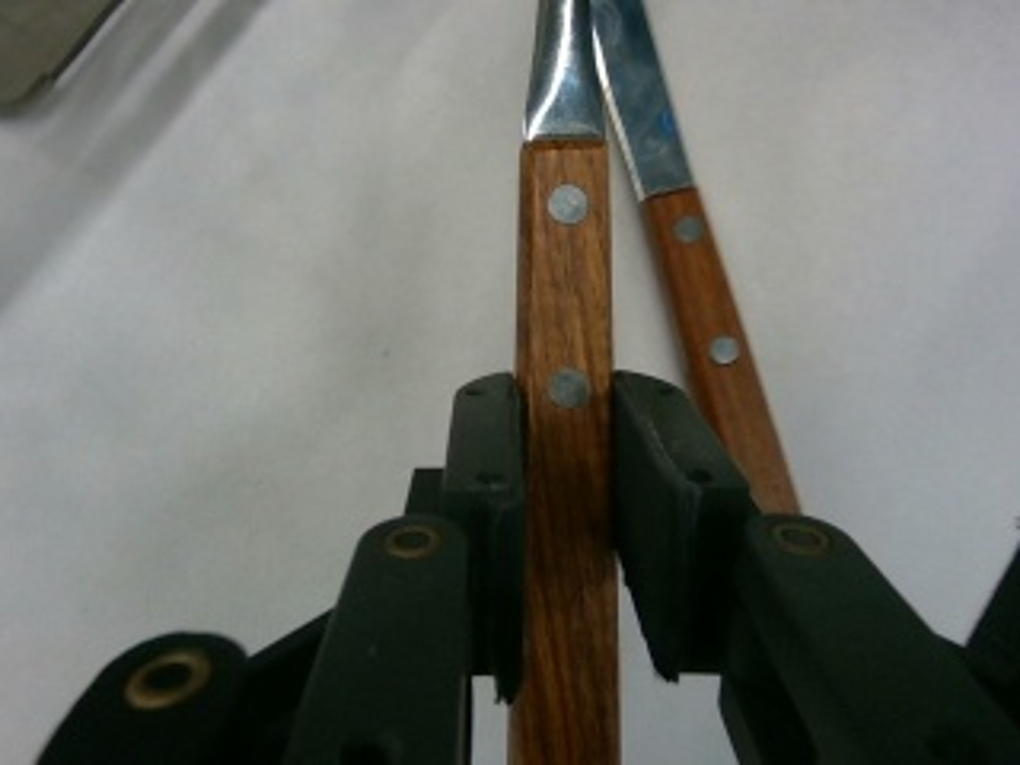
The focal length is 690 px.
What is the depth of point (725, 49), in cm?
16.6
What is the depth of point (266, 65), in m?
0.154
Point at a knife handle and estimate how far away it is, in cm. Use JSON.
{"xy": [718, 358], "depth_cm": 14.5}
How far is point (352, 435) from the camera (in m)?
0.147
